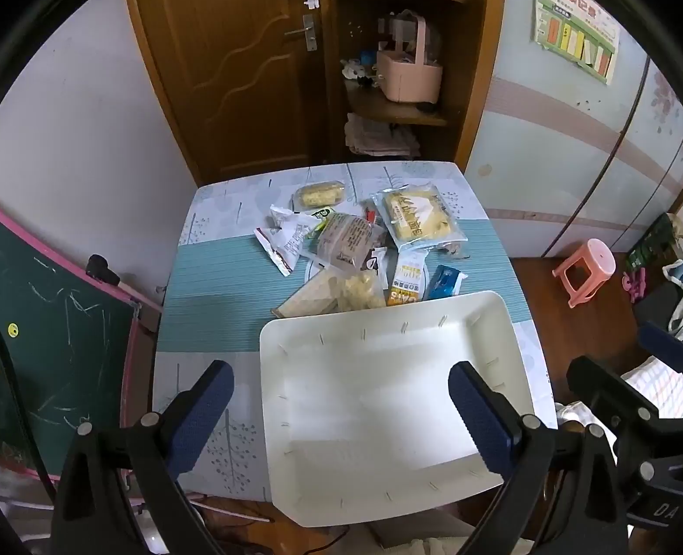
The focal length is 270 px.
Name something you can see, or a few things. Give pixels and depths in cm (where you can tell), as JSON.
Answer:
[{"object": "large yellow bread pack", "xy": [420, 216], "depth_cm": 42.6}, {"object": "brown packet", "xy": [346, 240], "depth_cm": 42.1}, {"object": "green chalkboard", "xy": [56, 342]}, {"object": "white wrapper", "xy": [283, 240], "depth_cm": 41.5}, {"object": "empty white tray", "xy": [296, 495], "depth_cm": 26.1}, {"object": "blue packet", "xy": [446, 281], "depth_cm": 40.1}]

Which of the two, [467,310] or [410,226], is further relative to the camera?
[410,226]

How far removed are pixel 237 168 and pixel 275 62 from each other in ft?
2.242

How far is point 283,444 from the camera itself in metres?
0.275

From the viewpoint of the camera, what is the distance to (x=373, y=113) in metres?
0.683

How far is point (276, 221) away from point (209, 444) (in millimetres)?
371

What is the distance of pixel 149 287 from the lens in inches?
39.35

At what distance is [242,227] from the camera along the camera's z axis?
0.507 meters

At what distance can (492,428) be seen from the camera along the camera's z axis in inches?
2.63

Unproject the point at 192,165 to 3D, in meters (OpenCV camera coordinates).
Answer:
(-0.872, -0.670, 1.312)

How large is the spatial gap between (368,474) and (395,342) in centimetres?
19.2

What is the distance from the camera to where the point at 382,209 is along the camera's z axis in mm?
459

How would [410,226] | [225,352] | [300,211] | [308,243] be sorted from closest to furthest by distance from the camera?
[225,352]
[410,226]
[308,243]
[300,211]

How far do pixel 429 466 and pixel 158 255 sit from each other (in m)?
1.345

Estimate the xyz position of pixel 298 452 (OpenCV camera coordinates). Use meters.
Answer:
(-0.057, 0.232, 0.298)

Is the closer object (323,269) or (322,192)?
(323,269)

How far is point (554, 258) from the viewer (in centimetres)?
125.7

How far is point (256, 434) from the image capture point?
0.314m
